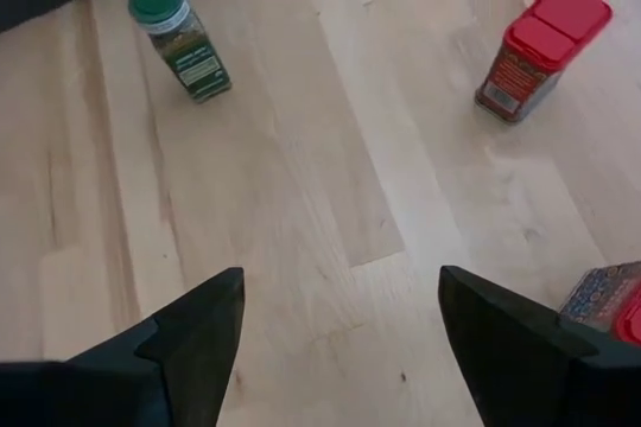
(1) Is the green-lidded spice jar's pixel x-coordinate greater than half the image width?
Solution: no
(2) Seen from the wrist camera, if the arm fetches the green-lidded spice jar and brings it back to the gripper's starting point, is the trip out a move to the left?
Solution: yes
